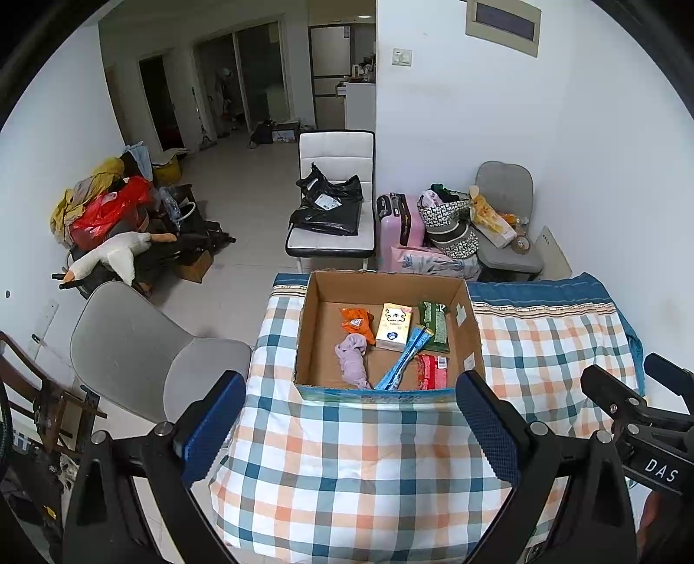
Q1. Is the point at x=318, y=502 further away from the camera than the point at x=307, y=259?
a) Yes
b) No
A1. b

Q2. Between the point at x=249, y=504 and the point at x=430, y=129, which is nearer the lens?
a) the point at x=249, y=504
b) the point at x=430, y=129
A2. a

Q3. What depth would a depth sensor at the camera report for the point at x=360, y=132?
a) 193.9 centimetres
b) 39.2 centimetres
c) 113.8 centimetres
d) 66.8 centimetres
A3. c

